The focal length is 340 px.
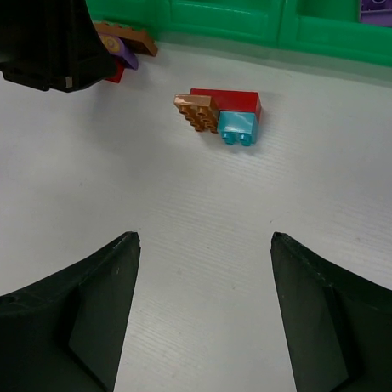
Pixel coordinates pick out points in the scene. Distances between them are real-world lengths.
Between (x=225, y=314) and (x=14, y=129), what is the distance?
32.0 cm

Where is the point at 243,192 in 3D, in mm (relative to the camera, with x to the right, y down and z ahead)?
(45, -4, 314)

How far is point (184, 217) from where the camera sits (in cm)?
32.6

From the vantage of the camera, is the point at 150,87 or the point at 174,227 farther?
the point at 150,87

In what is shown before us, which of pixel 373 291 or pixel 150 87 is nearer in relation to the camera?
pixel 373 291

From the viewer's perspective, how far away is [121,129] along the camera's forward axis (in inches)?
14.12

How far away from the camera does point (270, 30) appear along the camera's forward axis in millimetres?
287

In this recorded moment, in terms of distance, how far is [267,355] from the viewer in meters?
0.290

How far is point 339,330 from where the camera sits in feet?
0.235

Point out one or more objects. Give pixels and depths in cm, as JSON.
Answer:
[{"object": "cyan brick", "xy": [239, 127], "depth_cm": 29.0}, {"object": "purple brick", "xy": [379, 5], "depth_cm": 28.1}, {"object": "loose red brick", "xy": [232, 100], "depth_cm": 29.4}, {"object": "brown brick", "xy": [196, 113], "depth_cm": 28.0}]

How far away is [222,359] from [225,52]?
29.5 cm

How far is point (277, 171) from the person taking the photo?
30.8 cm

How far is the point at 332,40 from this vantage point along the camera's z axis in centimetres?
27.3

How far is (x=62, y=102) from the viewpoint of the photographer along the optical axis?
1.260 ft

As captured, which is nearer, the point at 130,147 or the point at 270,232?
the point at 270,232

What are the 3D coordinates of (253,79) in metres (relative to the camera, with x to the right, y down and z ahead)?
(0.057, -0.114, 0.326)

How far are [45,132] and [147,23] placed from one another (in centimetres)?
16.8

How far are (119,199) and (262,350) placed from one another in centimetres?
19.8
